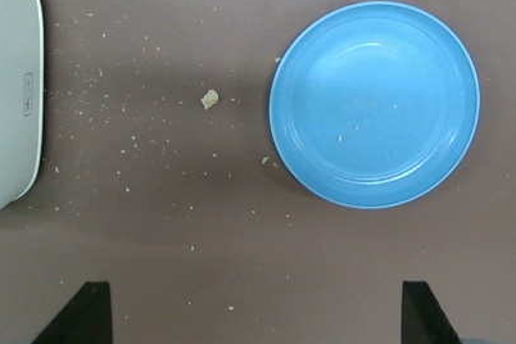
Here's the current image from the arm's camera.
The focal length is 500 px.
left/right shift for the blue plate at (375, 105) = Right 3.6 inches
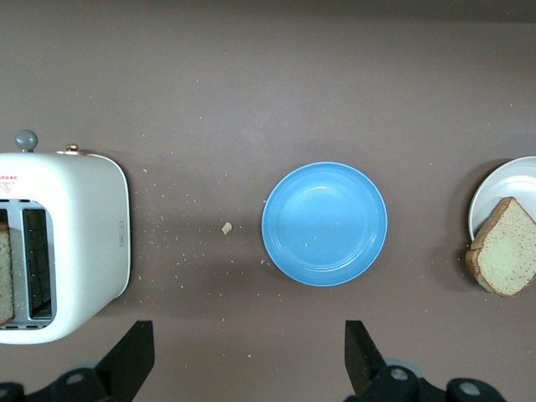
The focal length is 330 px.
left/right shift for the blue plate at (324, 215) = Right 3.8 inches
